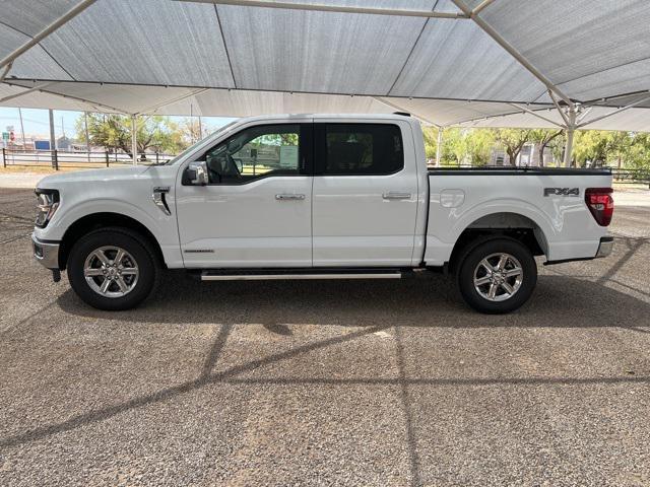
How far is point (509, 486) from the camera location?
2445mm

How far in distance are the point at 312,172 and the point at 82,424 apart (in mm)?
2900

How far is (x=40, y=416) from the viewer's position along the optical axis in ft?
9.81

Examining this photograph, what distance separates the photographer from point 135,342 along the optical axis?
4.16m

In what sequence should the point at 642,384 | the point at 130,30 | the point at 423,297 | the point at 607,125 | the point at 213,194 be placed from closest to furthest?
the point at 642,384
the point at 213,194
the point at 423,297
the point at 130,30
the point at 607,125

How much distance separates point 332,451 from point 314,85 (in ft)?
39.2

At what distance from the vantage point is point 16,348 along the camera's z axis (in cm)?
398

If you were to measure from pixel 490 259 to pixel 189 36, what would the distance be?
27.0 feet

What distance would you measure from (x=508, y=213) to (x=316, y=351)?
2.49 meters

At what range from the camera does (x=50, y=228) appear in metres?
4.65

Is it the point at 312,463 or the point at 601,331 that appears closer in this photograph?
the point at 312,463

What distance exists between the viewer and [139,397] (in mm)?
3250

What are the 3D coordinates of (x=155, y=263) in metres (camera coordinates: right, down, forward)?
(-1.71, 0.20, 4.80)

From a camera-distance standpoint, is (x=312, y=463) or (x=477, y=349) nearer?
(x=312, y=463)

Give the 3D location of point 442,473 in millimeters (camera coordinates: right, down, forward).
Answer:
(627, 1230, 2543)

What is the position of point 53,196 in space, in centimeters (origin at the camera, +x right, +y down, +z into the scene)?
(-268, -47, 469)

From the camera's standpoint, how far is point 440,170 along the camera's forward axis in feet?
16.5

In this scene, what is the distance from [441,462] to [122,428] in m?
1.89

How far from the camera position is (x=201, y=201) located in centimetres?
462

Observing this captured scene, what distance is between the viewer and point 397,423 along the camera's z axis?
3.00 meters

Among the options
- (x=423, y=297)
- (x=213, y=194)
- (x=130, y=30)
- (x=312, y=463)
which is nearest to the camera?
(x=312, y=463)

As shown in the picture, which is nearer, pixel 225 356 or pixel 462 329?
pixel 225 356

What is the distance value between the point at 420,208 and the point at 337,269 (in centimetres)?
104
